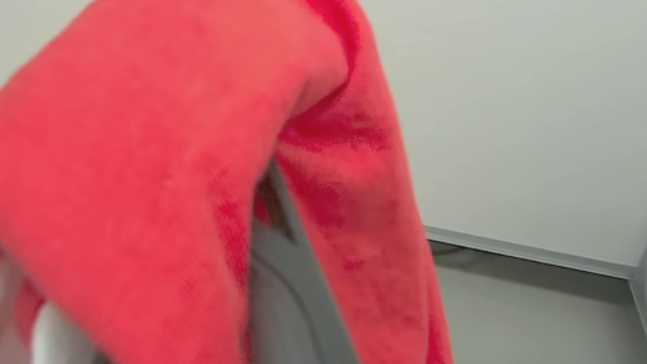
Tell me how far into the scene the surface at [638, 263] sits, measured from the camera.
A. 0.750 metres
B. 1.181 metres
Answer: A.
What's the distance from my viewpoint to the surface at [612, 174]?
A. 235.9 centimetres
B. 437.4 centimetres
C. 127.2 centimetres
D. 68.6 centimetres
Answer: D.
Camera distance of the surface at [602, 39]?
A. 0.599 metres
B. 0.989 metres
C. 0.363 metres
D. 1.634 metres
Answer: A.
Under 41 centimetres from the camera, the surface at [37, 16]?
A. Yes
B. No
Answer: B.
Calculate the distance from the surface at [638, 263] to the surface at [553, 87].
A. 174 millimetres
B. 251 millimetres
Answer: B.
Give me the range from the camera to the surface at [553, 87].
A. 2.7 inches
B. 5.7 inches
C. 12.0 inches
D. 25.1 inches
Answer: D.
